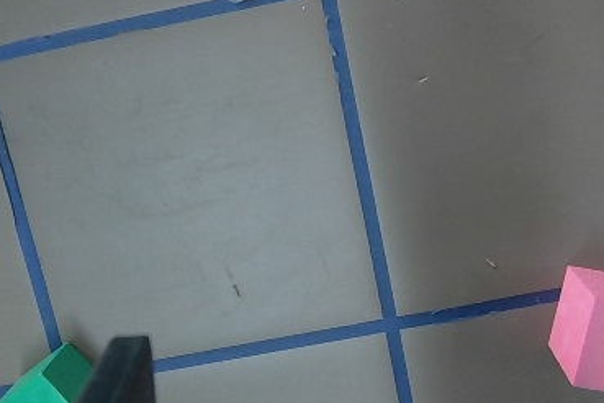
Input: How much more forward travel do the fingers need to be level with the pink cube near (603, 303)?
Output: approx. 29 centimetres
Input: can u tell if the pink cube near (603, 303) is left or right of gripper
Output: right
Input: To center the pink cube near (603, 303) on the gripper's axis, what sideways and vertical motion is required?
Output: right: 15 centimetres and down: 11 centimetres
